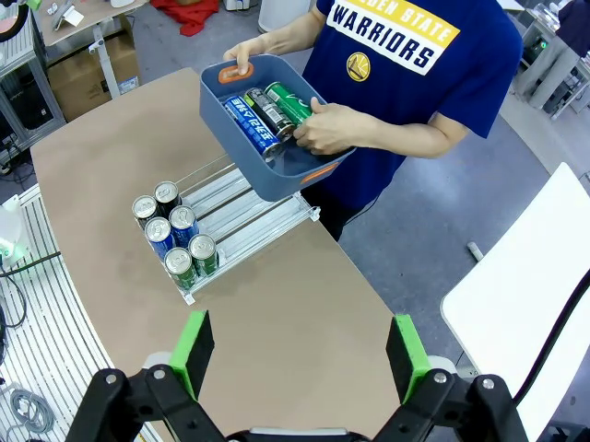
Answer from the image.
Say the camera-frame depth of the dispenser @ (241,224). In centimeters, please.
about 78.5 cm
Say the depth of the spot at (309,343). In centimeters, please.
about 70.2 cm
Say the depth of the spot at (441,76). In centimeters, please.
about 53.7 cm
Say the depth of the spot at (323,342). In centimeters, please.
about 70.7 cm
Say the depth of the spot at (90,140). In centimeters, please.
about 81.6 cm
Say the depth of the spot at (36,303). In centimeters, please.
about 73.0 cm
